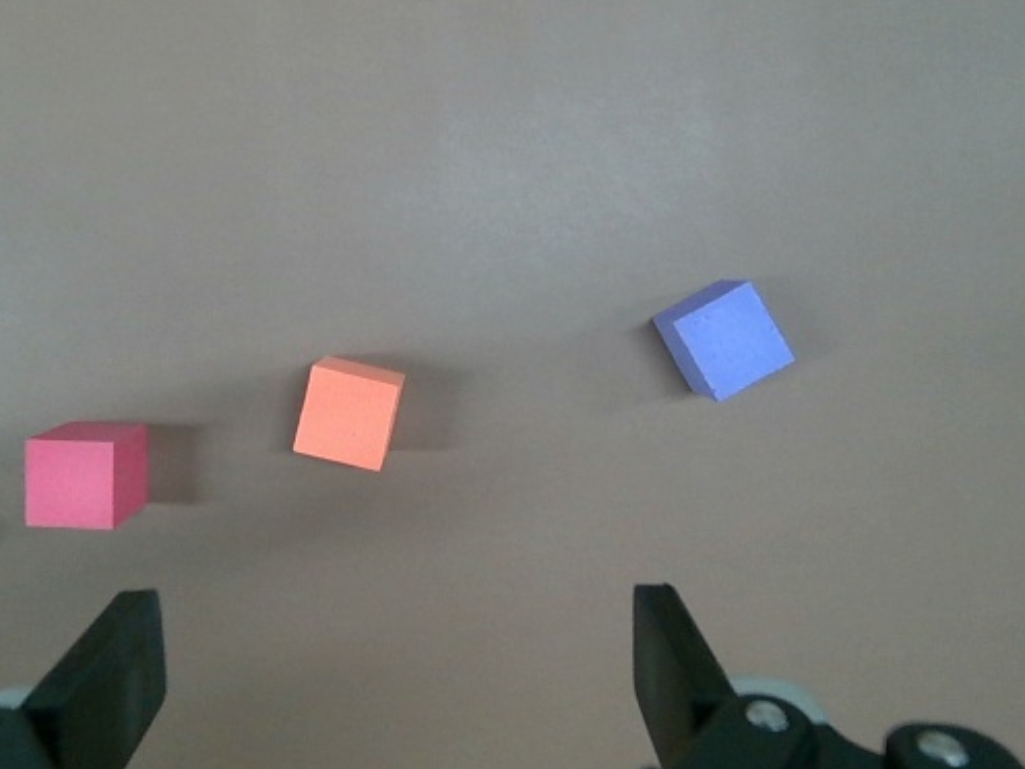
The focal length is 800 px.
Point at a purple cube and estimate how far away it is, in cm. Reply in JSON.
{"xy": [722, 337], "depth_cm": 52.4}
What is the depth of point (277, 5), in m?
0.57
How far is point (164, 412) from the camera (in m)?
0.59
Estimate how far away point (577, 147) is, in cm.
57.5
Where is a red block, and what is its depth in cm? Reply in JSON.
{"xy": [85, 472], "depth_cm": 52.4}
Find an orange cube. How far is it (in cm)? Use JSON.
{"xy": [346, 414], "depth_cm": 52.6}
